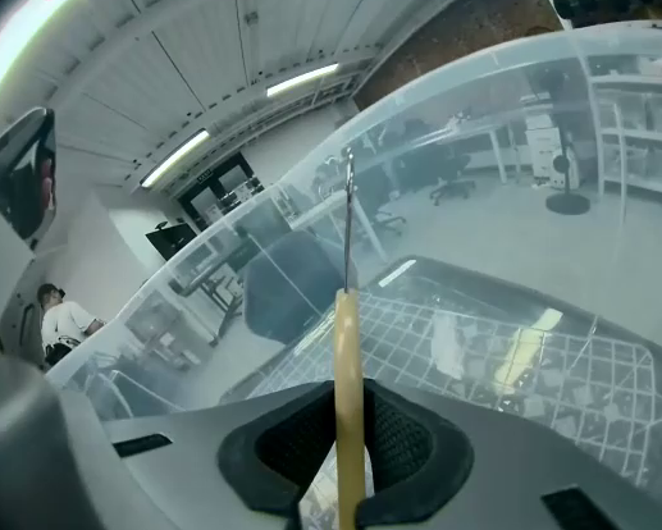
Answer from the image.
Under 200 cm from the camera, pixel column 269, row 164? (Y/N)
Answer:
N
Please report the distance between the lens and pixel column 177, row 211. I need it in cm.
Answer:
384.9
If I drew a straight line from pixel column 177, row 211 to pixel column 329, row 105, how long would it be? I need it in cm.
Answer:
432.2
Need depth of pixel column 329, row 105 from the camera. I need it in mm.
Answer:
4135
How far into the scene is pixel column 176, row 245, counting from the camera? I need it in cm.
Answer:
253.4
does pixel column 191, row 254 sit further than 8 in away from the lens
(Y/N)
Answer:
Y
